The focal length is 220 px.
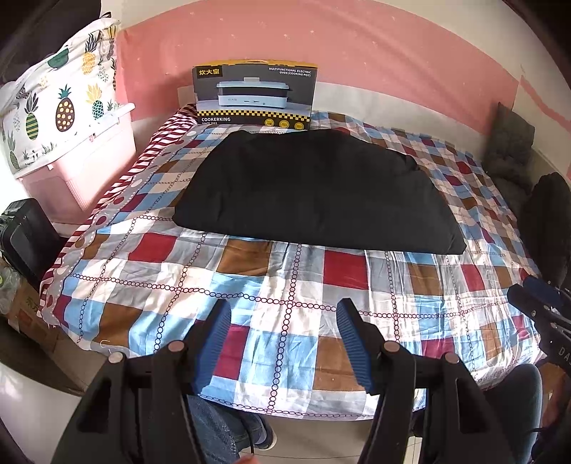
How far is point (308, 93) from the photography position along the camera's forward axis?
1.910 ft

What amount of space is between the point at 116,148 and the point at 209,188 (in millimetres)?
504

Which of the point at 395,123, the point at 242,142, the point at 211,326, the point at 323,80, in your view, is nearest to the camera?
the point at 211,326

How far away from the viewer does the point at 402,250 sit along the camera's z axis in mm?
321

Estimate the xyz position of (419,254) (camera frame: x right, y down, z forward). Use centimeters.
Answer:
(25.6, 1.7, 35.5)

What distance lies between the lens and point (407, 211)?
346mm

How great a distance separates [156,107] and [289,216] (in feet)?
3.28

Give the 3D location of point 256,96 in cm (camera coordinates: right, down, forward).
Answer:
(-8.7, -49.4, 60.6)

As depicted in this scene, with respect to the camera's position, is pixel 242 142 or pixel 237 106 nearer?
pixel 242 142

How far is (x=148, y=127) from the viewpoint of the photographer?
0.86 metres

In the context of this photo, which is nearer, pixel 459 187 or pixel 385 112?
pixel 459 187

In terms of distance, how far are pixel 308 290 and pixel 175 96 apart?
3.372 feet

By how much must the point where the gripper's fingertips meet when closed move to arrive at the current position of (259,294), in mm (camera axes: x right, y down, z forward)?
(-29, 28, 142)

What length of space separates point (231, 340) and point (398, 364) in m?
0.21

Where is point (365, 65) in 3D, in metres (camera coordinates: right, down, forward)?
(0.339, -0.731, 0.623)

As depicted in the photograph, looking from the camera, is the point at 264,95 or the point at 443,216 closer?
the point at 443,216

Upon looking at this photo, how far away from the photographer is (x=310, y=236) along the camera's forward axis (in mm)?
317

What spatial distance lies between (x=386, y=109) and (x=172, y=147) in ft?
2.84

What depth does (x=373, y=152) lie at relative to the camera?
16.38 inches

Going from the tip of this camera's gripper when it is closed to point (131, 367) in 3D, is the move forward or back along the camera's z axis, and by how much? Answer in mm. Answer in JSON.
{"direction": "back", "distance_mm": 68}

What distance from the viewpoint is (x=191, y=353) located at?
0.07 m

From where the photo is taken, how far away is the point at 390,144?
0.69m

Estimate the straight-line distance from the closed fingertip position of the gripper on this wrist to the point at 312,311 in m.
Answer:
0.15

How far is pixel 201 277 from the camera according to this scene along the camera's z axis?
0.27m

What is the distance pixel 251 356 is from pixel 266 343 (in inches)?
0.90

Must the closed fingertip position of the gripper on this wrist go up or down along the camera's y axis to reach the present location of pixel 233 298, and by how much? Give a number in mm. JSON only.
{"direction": "down", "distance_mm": 30}

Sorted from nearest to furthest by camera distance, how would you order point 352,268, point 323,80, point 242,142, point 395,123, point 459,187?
1. point 352,268
2. point 242,142
3. point 459,187
4. point 323,80
5. point 395,123
